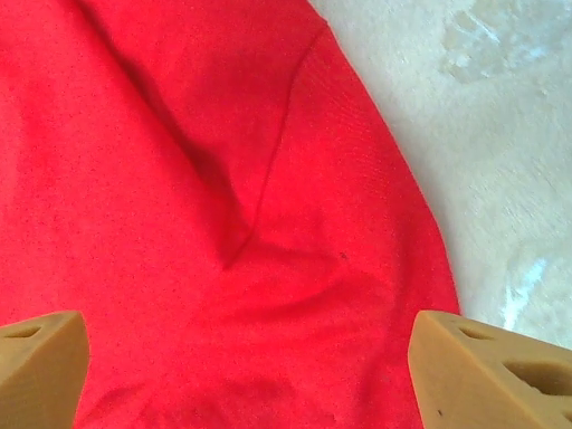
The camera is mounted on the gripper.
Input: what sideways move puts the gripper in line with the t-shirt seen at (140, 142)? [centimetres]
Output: left: 4.6 centimetres
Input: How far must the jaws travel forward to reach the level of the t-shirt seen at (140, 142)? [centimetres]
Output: ~10.2 centimetres
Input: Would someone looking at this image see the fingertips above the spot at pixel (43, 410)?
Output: yes
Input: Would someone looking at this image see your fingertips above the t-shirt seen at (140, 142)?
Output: no
